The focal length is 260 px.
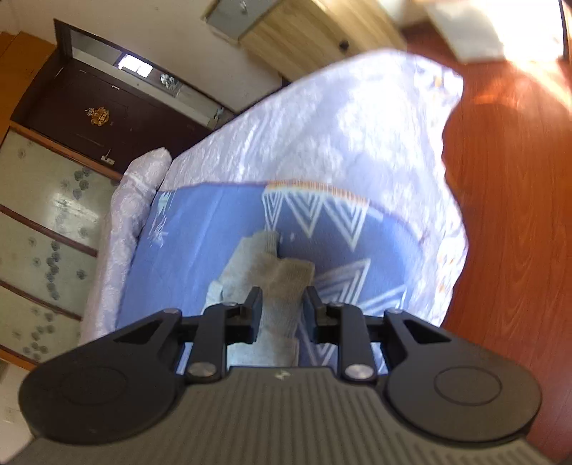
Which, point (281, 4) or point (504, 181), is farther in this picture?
point (281, 4)

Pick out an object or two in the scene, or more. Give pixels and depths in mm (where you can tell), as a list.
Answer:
- bedspread (200, 229): 427 mm
- white quilt (340, 125)
- red wood floor (518, 197)

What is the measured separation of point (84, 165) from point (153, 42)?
1.166m

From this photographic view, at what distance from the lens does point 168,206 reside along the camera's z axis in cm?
69.4

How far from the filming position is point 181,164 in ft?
2.598

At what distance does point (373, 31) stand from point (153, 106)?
7.945 feet

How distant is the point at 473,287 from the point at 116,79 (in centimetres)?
318.7

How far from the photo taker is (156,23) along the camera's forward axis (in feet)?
3.820

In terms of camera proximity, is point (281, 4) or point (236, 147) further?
point (281, 4)

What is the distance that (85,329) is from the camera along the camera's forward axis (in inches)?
46.84

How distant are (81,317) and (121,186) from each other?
1.762 meters

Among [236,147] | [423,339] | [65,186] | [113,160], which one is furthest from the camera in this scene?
[113,160]

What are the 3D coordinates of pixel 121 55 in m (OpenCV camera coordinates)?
(-1.726, -1.923, 2.066)

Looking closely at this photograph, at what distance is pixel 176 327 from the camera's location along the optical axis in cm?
8.1

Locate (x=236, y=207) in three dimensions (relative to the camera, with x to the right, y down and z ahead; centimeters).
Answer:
(-5.7, -3.1, 35.4)

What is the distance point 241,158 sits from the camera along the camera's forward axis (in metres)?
0.408

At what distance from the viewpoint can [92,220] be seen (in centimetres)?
188.3

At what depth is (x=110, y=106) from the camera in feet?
6.785
